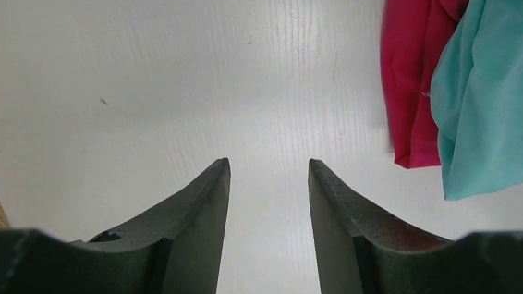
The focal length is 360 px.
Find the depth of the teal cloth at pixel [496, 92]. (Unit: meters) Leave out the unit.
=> 0.235
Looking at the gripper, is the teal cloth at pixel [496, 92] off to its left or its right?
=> right
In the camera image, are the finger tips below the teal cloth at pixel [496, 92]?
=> yes
